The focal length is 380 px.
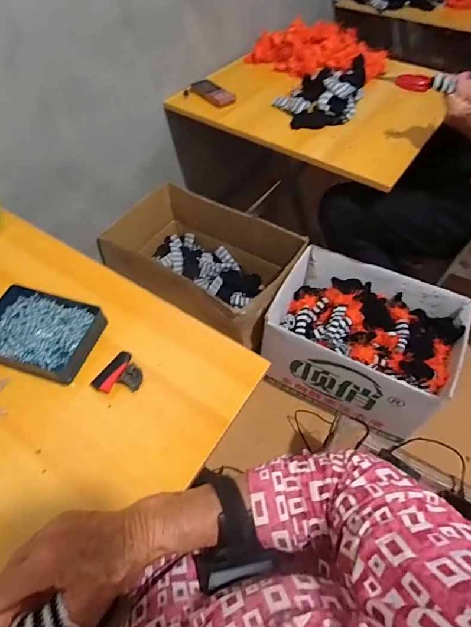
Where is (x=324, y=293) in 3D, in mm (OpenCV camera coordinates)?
(214, -51, 923)

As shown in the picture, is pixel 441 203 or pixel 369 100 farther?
pixel 369 100

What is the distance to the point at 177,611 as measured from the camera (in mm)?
330

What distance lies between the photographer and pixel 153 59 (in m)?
0.842

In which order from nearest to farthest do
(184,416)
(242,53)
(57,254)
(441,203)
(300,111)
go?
(184,416)
(57,254)
(441,203)
(300,111)
(242,53)

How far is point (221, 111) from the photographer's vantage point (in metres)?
0.896

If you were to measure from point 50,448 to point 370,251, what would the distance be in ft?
2.516

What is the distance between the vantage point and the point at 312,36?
3.395ft

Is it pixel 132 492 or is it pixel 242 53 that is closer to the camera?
pixel 132 492

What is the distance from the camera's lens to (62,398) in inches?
18.25

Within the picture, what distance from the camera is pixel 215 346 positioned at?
1.645 feet

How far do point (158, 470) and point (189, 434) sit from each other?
49 millimetres

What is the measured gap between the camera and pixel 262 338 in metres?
0.909

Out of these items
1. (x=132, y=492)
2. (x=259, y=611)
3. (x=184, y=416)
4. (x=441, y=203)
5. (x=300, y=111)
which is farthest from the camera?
(x=300, y=111)

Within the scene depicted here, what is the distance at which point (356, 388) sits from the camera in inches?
32.18

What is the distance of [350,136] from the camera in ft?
2.800

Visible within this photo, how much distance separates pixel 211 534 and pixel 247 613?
0.072 meters

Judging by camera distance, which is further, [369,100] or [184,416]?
[369,100]

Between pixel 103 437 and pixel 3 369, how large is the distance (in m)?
0.164

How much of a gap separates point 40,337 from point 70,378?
7.6cm

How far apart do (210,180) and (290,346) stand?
0.677 m

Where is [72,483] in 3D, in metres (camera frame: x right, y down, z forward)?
(-0.179, 0.186, 0.418)

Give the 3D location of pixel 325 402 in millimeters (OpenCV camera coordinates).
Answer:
(218, 213, 937)
